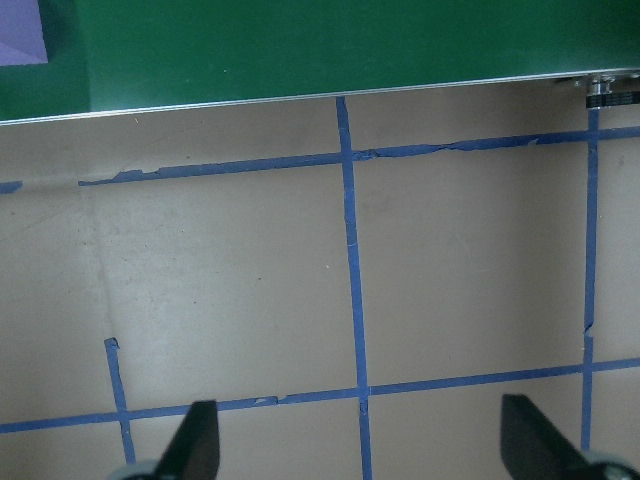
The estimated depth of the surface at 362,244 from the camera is 45.6 centimetres.
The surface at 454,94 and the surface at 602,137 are 15.3 centimetres apart.
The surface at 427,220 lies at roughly 45.5 centimetres from the camera.
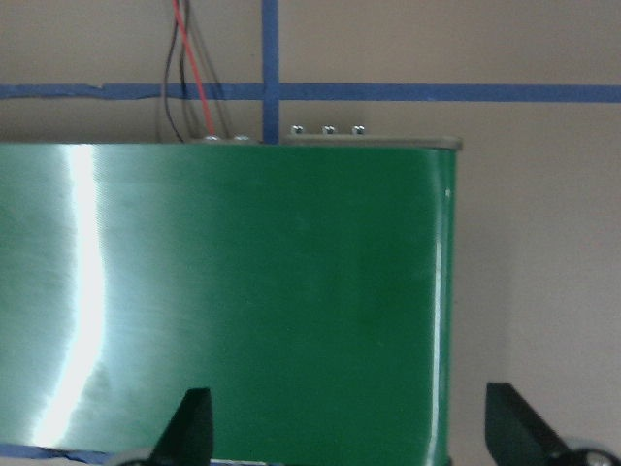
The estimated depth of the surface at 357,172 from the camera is 20.3 centimetres.
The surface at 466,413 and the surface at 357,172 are 17.7 centimetres apart.
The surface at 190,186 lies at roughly 21.1 centimetres from the camera.
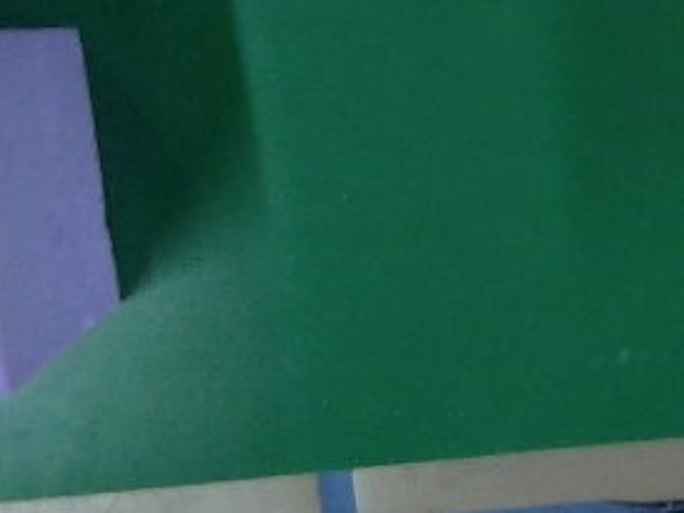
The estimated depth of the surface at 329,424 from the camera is 25.2 centimetres.
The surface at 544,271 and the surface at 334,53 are 6.3 centimetres apart.
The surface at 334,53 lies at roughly 23.7 centimetres from the camera.
